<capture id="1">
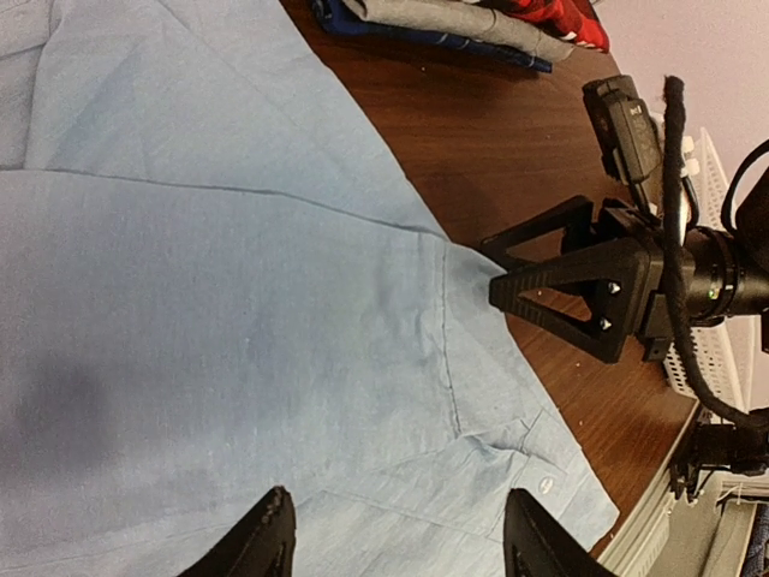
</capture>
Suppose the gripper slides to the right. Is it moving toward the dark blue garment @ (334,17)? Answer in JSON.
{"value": false}
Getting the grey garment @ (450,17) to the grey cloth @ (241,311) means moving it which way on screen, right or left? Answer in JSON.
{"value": "left"}
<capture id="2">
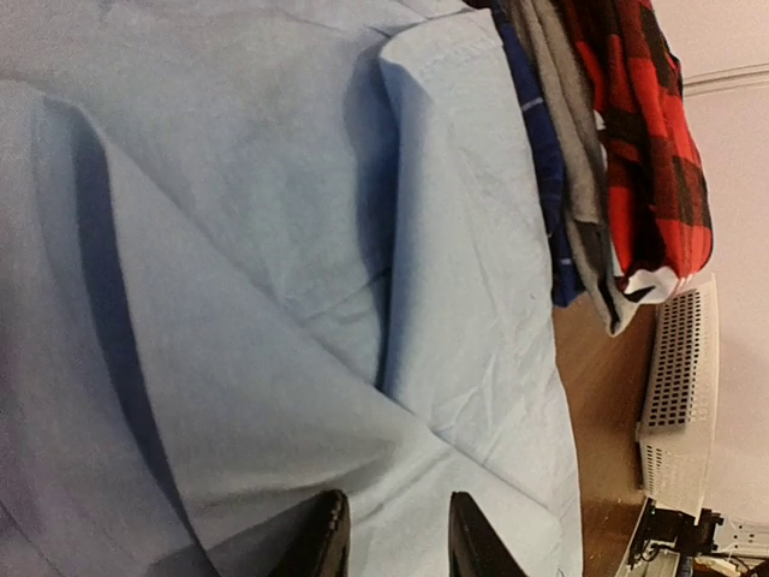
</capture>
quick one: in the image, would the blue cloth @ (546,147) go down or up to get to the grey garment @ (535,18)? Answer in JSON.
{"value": "up"}
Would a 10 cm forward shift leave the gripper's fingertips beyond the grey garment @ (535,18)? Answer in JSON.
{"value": false}
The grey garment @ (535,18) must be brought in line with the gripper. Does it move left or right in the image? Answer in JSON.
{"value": "left"}
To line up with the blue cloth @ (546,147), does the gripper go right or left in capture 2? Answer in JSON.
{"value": "right"}
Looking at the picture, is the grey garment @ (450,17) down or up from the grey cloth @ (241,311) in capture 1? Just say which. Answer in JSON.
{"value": "up"}
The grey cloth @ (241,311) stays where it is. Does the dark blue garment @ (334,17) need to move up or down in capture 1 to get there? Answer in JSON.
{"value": "down"}
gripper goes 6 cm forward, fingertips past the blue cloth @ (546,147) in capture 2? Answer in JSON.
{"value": false}
